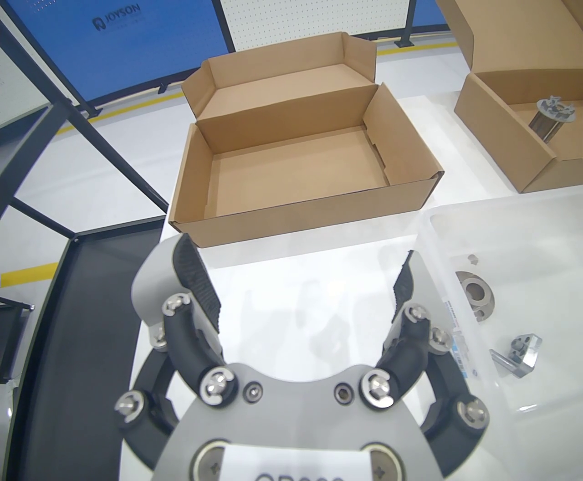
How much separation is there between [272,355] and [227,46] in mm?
2250

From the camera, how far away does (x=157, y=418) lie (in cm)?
6.7

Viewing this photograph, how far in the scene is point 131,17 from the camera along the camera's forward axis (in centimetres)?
142.5

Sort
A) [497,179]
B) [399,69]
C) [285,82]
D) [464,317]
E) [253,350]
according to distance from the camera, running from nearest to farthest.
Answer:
[464,317], [253,350], [497,179], [285,82], [399,69]

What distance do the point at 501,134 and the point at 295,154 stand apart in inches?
12.19

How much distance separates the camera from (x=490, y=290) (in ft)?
0.713

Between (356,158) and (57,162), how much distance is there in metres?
1.816

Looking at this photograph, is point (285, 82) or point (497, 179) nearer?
point (497, 179)

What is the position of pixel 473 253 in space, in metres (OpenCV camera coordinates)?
(0.237, 0.014, 0.257)

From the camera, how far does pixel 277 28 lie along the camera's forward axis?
1543 millimetres

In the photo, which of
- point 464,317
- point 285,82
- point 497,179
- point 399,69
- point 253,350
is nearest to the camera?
point 464,317

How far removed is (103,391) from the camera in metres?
0.333

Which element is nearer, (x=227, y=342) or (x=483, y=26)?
(x=227, y=342)

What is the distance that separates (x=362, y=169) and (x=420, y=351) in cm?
33.0

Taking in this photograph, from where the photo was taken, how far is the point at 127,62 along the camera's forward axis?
5.305 ft

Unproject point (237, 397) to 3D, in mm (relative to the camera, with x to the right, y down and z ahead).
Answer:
(-12, 45, 61)

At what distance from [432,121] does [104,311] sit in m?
0.733

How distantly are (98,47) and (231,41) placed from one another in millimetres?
1047

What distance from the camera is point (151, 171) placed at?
104.3cm

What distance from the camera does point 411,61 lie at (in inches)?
53.98

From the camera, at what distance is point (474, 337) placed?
0.148 m

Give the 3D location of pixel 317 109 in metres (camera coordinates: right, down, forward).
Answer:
(0.061, -0.224, 0.363)

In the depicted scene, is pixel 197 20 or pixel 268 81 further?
pixel 197 20
